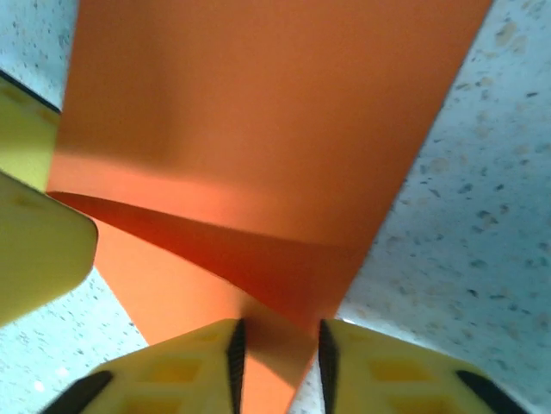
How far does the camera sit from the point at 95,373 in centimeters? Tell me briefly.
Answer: 6.3cm.
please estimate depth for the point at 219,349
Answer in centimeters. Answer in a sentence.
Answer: It's roughly 7.2cm from the lens.
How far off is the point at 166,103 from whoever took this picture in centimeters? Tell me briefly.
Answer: 11.9cm or so.
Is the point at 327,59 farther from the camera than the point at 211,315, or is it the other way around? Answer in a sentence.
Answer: My answer is the point at 211,315.
